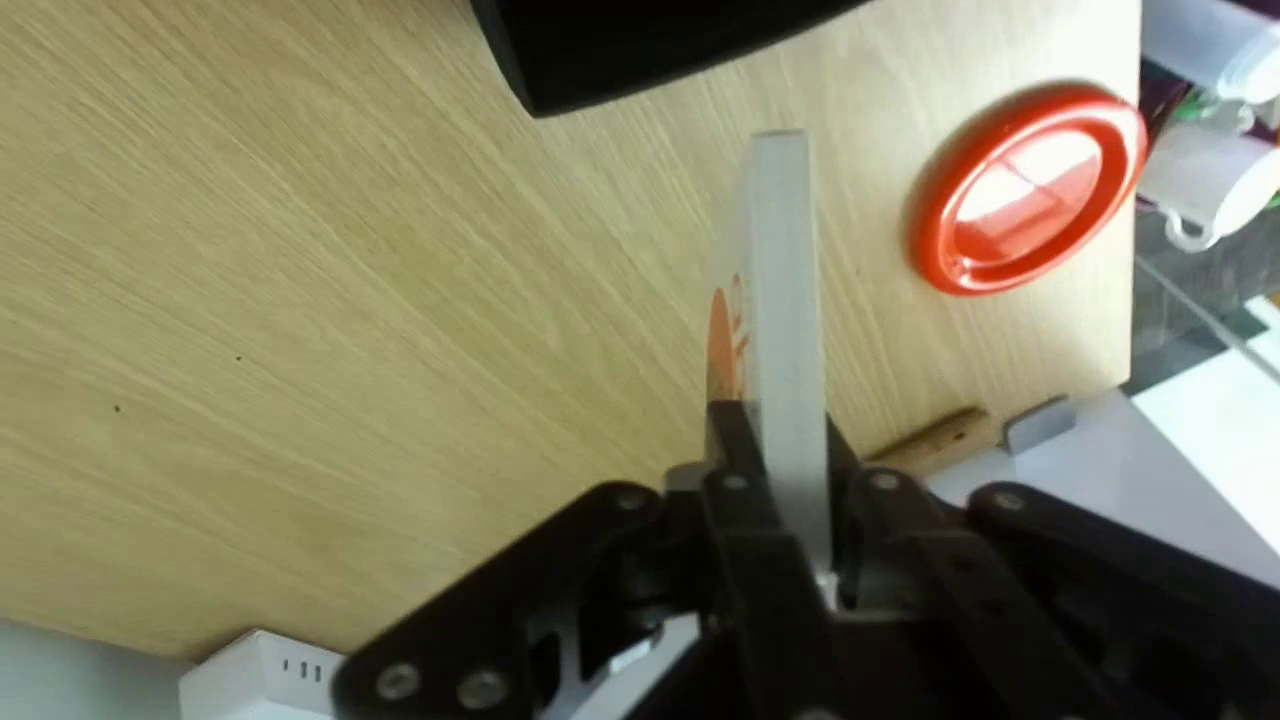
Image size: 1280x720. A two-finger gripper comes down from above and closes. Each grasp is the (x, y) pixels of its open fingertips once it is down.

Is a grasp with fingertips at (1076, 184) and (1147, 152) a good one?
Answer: Yes

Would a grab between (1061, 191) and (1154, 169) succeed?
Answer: Yes

